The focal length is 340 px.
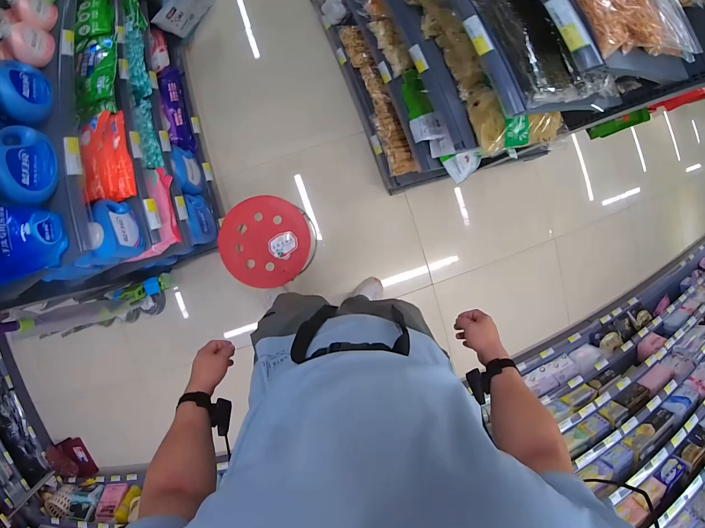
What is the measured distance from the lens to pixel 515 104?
0.548 m

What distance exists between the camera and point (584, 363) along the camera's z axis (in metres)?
1.434

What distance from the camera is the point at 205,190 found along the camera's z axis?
1311 millimetres

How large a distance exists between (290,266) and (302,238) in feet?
0.334

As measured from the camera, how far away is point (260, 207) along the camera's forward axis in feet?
3.627

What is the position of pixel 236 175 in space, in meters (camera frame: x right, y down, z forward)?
(-0.591, -0.462, 1.663)

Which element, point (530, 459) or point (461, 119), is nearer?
point (530, 459)

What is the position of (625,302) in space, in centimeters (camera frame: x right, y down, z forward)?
(172.4, 22.1, 164.8)

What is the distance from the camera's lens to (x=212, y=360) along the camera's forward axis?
612mm

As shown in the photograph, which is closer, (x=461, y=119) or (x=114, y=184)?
(x=114, y=184)

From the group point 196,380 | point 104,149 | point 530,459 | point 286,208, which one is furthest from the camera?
point 286,208

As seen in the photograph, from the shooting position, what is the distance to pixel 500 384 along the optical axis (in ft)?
1.744

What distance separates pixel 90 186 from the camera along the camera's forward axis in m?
0.628

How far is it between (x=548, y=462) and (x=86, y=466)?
2.347m

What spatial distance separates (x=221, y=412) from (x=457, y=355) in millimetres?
1355

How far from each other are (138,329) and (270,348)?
1.603m

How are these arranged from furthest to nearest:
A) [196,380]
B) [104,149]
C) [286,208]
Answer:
[286,208]
[104,149]
[196,380]

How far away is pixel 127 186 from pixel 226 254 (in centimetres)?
43.7

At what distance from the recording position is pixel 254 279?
1.131 m

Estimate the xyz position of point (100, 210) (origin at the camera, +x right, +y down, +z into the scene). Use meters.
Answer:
(-0.554, -0.125, 0.604)

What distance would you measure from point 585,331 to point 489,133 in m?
1.484

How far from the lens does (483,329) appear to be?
0.653 meters
